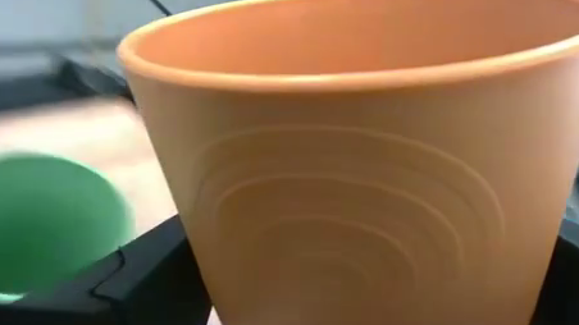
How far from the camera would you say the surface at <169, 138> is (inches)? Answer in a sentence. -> Relative to the camera, the surface at <169, 138> sits at a depth of 2.5 inches.
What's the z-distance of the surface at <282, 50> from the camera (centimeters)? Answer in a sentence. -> The surface at <282, 50> sits 10.5 centimeters from the camera.
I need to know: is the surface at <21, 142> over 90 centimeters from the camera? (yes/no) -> No
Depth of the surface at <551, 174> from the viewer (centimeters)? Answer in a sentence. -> The surface at <551, 174> sits 5.7 centimeters from the camera.
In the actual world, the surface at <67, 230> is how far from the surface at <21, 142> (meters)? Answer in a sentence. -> The distance from the surface at <67, 230> to the surface at <21, 142> is 0.382 meters.
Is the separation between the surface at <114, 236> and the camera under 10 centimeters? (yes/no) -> No
